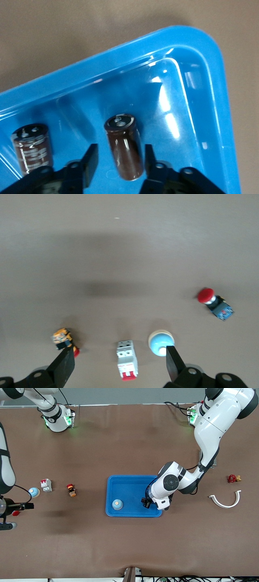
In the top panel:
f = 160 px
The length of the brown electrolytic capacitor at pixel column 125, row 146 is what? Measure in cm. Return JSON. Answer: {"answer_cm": 6.3}
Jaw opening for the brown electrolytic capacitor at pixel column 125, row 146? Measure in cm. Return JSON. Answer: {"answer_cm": 2.7}
